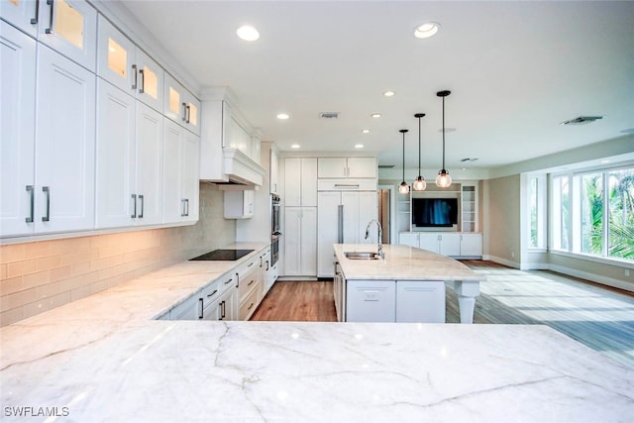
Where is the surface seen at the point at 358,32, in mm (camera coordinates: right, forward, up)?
(269, 1882, 1174)

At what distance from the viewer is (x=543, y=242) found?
22.5 ft

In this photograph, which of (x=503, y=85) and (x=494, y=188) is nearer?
(x=503, y=85)

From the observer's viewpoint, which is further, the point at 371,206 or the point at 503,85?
the point at 371,206

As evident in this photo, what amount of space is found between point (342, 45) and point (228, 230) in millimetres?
3211

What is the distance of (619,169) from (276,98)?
21.2 feet

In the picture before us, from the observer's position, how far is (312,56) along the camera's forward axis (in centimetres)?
220

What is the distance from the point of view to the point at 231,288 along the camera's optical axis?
2.73 meters

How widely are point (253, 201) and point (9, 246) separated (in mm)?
3459

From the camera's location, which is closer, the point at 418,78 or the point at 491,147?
the point at 418,78

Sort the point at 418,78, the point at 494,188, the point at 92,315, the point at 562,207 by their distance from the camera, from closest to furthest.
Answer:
the point at 92,315 → the point at 418,78 → the point at 562,207 → the point at 494,188

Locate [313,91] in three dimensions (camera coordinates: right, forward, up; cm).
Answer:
(-3, 283, 118)

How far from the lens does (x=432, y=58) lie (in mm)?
2217

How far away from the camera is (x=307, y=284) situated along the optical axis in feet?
17.5

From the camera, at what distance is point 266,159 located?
488 centimetres

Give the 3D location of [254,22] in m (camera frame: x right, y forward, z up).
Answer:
(-0.39, 1.80, 1.19)

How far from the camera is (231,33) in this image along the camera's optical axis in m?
1.92

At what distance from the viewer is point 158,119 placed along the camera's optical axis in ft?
6.65

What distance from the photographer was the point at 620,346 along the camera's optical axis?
2.96m

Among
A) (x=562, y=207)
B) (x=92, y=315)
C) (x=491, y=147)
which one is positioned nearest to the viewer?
(x=92, y=315)

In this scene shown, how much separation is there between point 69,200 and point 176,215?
3.38ft

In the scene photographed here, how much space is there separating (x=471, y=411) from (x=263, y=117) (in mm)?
3523

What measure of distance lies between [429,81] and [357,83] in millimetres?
651
